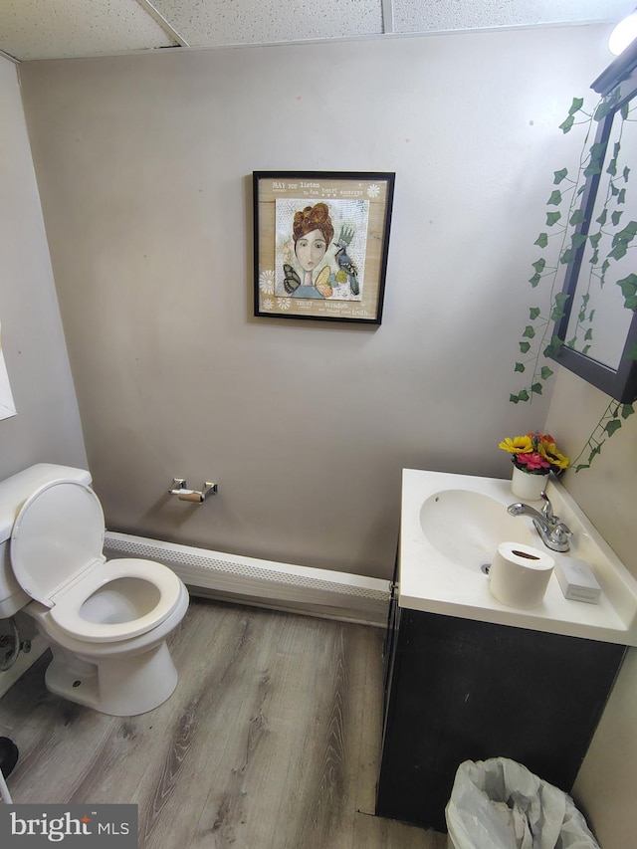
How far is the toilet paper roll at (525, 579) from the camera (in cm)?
84.8
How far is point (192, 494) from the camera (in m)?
1.772
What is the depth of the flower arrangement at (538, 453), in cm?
124.7
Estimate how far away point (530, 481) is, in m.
1.268
